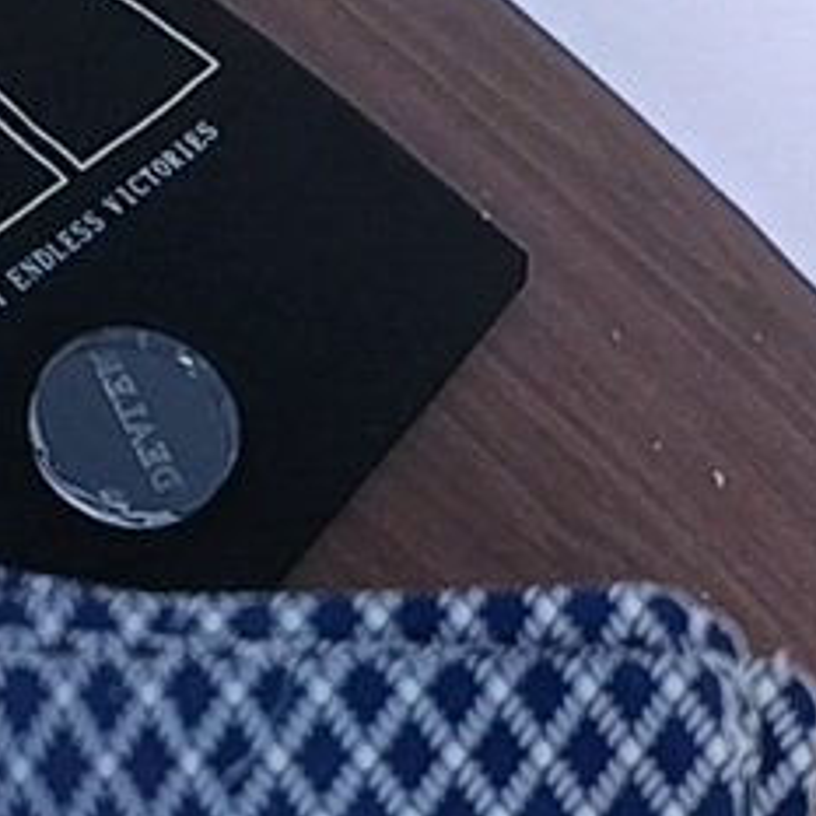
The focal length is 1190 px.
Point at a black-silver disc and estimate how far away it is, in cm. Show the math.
Pixel: (131, 418)
Edge pixels: (59, 353), (208, 502)
Size in pixels = √((208 − 59)² + (502 − 353)²) = 211 px
Actual size ≈ 6.0 cm
Distance from the camera = focal length × actual size ÷ size in pixels = 1190 × 6.0 ÷ 211 = 33.8 cm
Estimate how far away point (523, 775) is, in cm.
5.4
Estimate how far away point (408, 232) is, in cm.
39.9
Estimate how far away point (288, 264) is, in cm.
37.7
